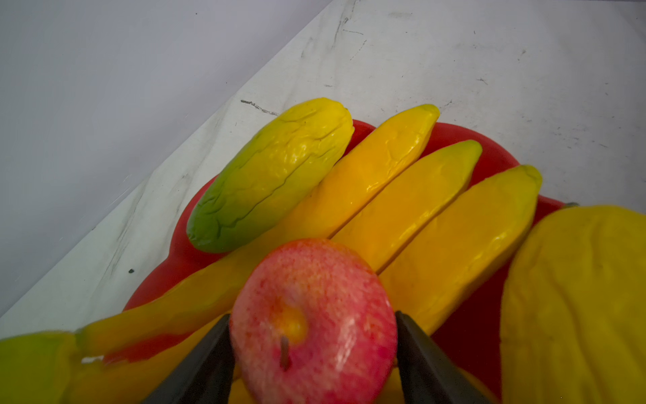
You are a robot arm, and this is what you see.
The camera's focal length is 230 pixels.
Which object has the greater depth, the green-and-yellow mango at 273,175 or the spot at pixel 334,58? spot at pixel 334,58
How far is the green-and-yellow mango at 273,175 from the spot at pixel 254,276? Use cm. Roughly is fine. Number only. 6
Seen from the camera, which is farther off, the spot at pixel 299,29 or the spot at pixel 254,276? spot at pixel 299,29
Depth estimate for the spot at pixel 282,45, please. Use cm. Roughly is fine. Number only. 38
How distant is the spot at pixel 299,29 from the spot at pixel 468,178? Use cm. Roughly is fine. Number only. 40
Tell me the distance from the viewpoint to the spot at pixel 468,178. Use cm. Roughly is fine. Number only. 12
Is the camera more than 6cm away from the spot at pixel 512,361? Answer yes or no. yes
Let me check the distance from the spot at pixel 512,361 to the spot at pixel 282,45. Use cm. Roughly is fine. Number only. 44
